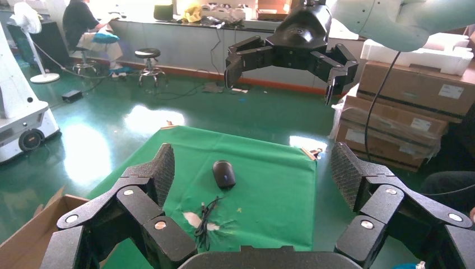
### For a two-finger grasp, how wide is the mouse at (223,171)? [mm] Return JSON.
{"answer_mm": 56}

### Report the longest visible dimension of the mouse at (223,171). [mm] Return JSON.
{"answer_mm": 84}

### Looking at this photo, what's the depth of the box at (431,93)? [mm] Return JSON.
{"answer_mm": 1578}

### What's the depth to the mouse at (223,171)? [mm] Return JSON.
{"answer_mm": 697}

